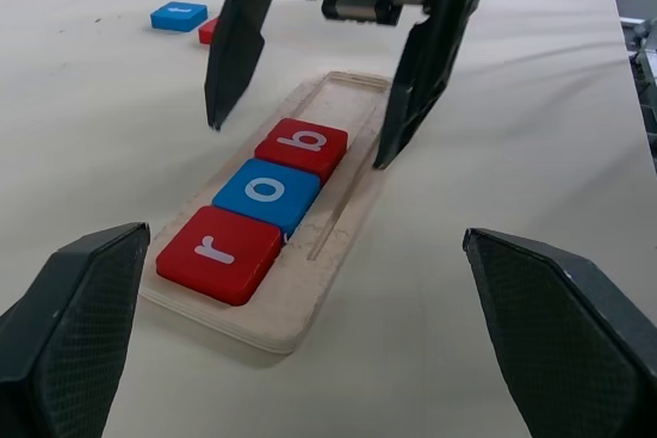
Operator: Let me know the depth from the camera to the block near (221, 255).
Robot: The camera is separated from the block near (221, 255) by 139 mm.
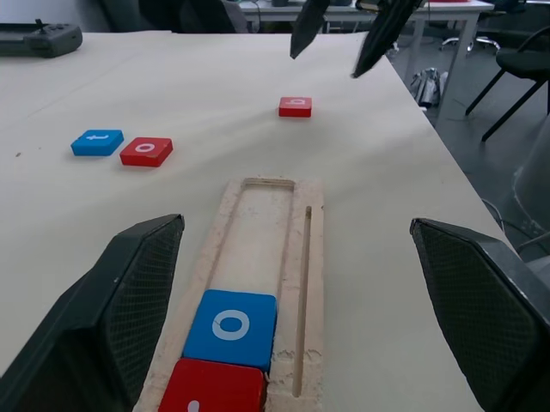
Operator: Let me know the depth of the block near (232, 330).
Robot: The camera is separated from the block near (232, 330) by 122 mm.
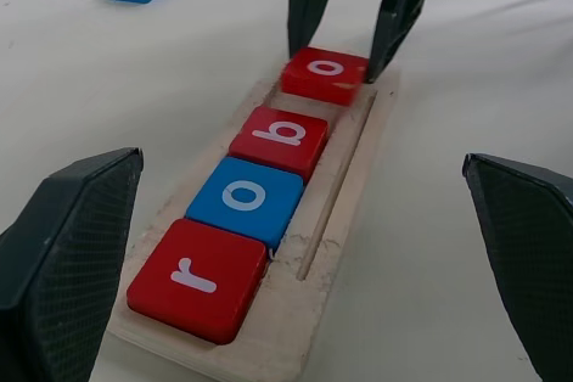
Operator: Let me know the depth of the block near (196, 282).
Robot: The camera is separated from the block near (196, 282) by 125 mm.
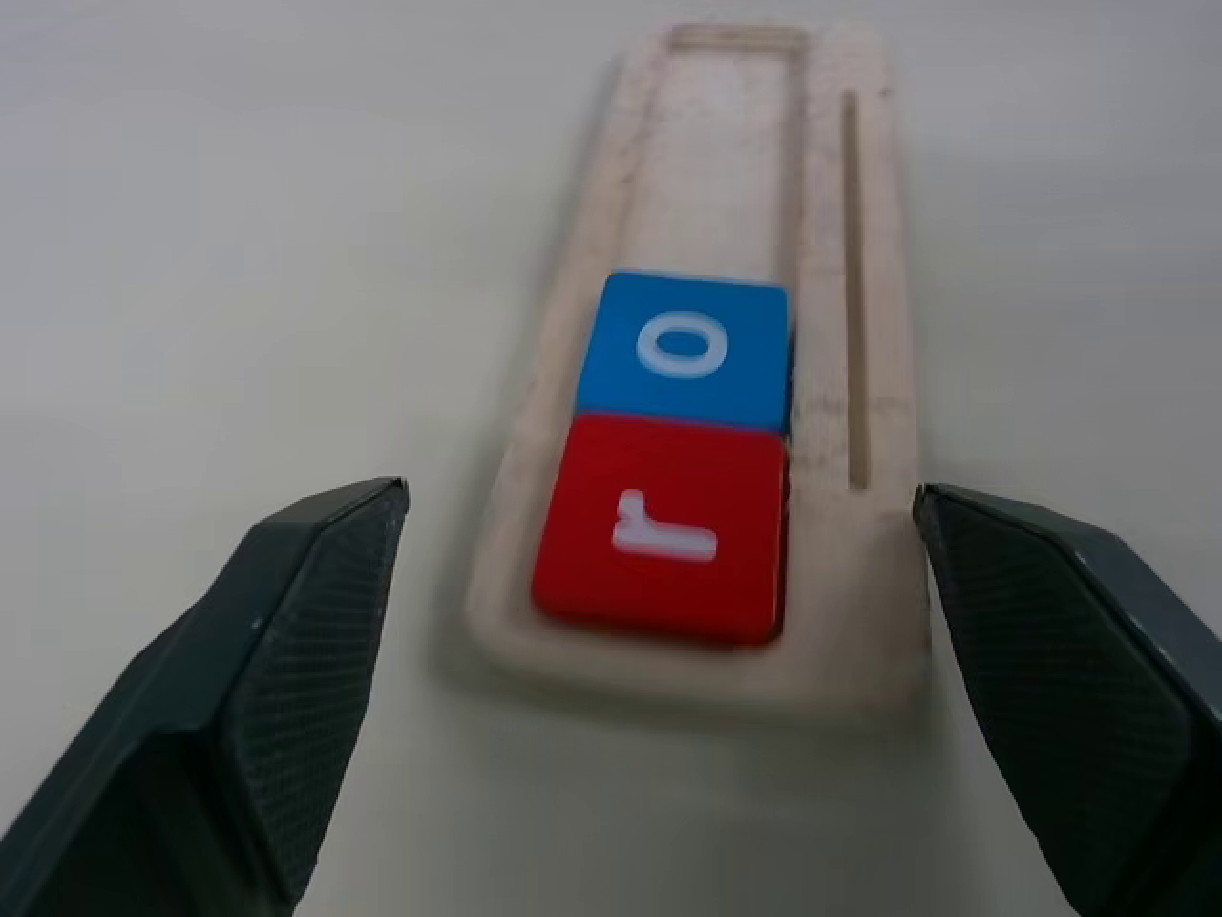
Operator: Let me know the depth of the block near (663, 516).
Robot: The camera is separated from the block near (663, 516) by 99 mm.
